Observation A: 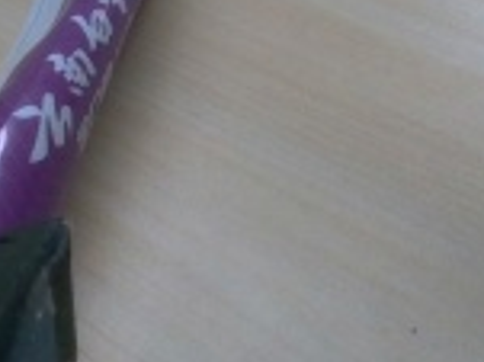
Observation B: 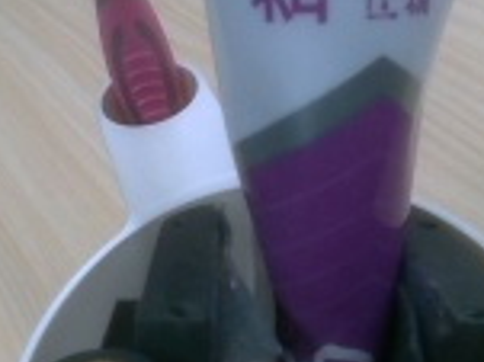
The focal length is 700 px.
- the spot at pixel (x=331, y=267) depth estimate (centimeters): 7.6
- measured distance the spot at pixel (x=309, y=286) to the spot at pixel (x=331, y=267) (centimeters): 0.3
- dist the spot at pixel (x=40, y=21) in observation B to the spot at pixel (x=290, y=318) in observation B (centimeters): 31.0
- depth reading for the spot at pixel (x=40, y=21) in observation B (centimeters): 35.3
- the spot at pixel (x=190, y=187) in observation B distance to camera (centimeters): 9.8
